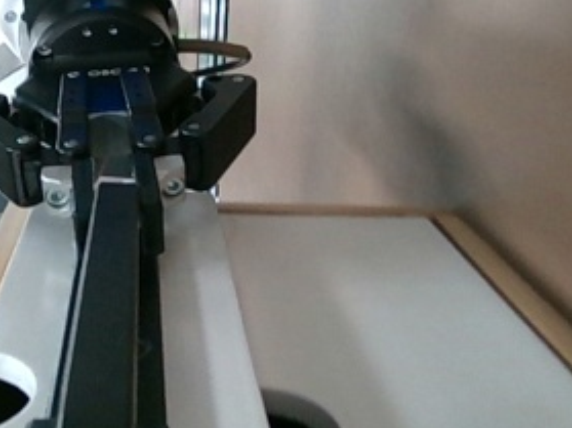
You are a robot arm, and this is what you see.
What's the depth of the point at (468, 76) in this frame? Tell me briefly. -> Maybe 37.3 cm.
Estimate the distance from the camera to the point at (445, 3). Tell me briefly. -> 40.0 cm.
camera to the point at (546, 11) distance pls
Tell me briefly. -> Close to 30.7 cm.
